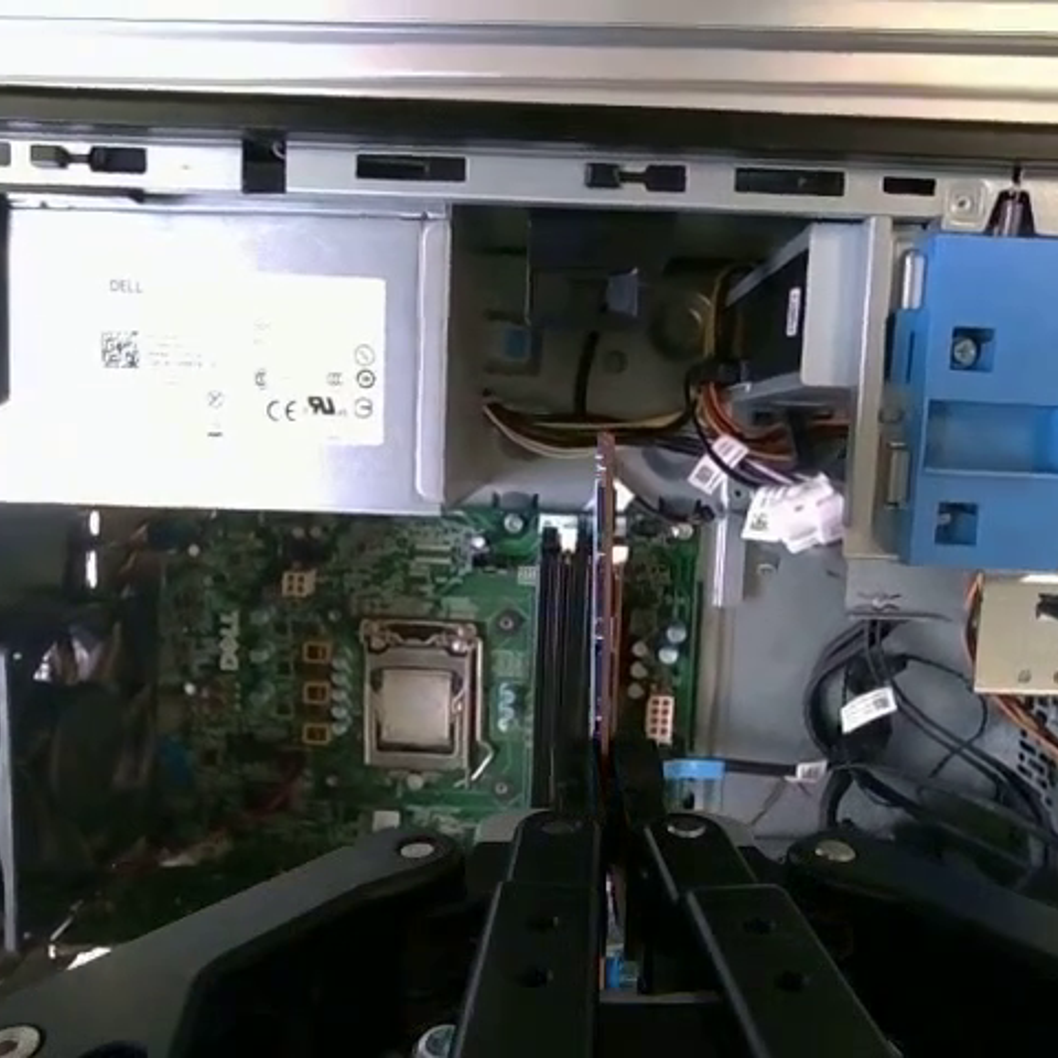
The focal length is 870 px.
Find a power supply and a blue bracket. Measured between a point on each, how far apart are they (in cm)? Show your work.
Power supply: at (195, 351), depth ~ 22.7 cm
Blue bracket: at (979, 397), depth ~ 21.3 cm
Gap across the image ~ 19.9 cm
Depth gap = 22.7 - 21.3 = 1.4 cm
Total distance = sqrt(gap across the image**2 + depth gap**2) = sqrt(19.9**2 + 1.4**2) = 19.9 cm
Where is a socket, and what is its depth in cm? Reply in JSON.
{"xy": [422, 702], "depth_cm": 37.9}
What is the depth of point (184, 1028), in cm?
7.4
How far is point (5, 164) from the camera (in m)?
0.212
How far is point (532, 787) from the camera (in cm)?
38.2
